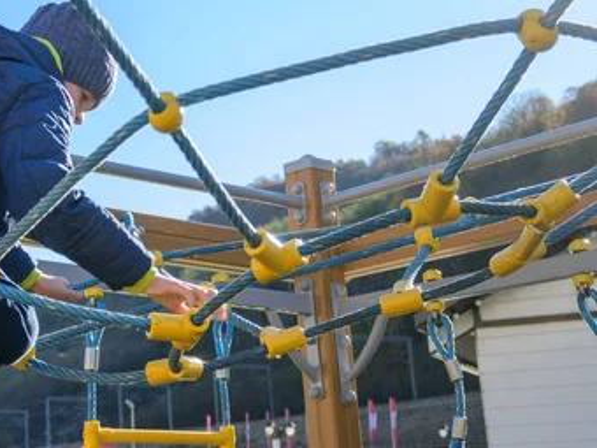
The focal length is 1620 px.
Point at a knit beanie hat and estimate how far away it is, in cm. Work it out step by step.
Position in the image: (76, 48)
Edge pixels: (41, 7), (113, 92)
Size in the image = √((113 − 41)² + (92 − 7)²) = 111 px
Physical size ≈ 18.1 cm
Distance = focal length × physical size / size in the image = 1620 × 18.1 / 111 = 264.2 cm
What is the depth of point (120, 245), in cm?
234.5
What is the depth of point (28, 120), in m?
2.374
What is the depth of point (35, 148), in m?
2.329
